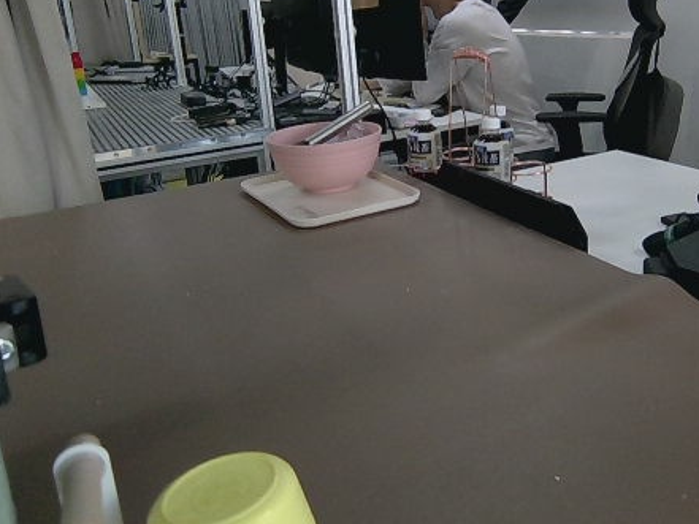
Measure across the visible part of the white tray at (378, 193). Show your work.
Real span ~ 25.6 cm
Edge pixels: (261, 201), (418, 197)
Span in pixels = sqrt((418 - 261)**2 + (201 - 197)**2) = 157 px
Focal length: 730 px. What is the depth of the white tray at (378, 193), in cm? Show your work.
Depth = focal length * real span / span in pixels = 730 * 25.6 / 157 = 119.0 cm
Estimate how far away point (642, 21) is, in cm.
251.1
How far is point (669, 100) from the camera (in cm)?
251.2
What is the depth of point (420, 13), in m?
2.161
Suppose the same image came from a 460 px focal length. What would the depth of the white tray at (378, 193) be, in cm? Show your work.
Depth = focal length * real span / span in pixels = 460 * 25.6 / 157 = 75.0 cm
